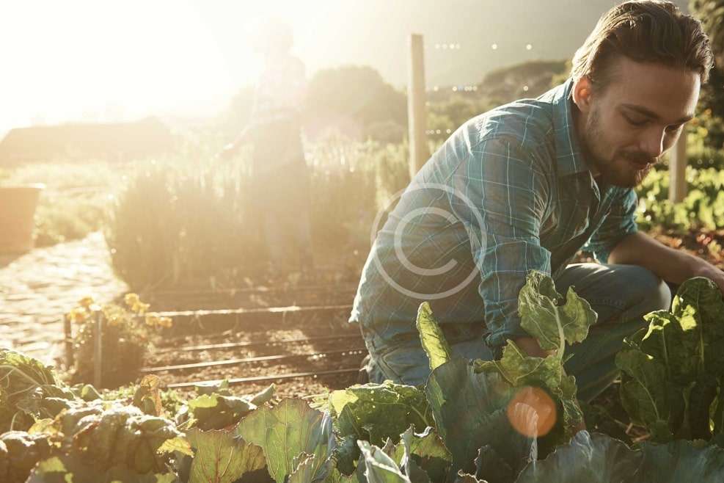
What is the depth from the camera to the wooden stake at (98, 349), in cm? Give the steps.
Opposite edges: (99, 309), (97, 388)
Physical size across the view ≈ 36.6 cm
Size in the image = √((99 − 97)² + (388 − 309)²) = 79 px
Focal length ≈ 690 px
Depth = focal length × physical size ÷ size in the image = 690 × 36.6 ÷ 79 = 319.7 cm
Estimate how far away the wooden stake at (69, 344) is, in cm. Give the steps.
Opposite edges: (66, 313), (69, 368)
Physical size across the view ≈ 28.4 cm
Size in the image = √((69 − 66)² + (368 − 313)²) = 55 px
Depth = focal length × physical size ÷ size in the image = 690 × 28.4 ÷ 55 = 356.3 cm
